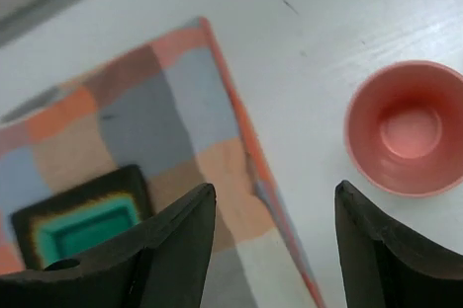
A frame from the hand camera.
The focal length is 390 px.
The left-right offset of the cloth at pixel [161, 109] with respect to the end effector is 12.8 centimetres to the left.
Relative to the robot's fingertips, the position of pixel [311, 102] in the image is higher.
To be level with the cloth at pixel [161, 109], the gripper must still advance 21.2 centimetres.
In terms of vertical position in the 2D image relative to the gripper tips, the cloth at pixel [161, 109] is further up.
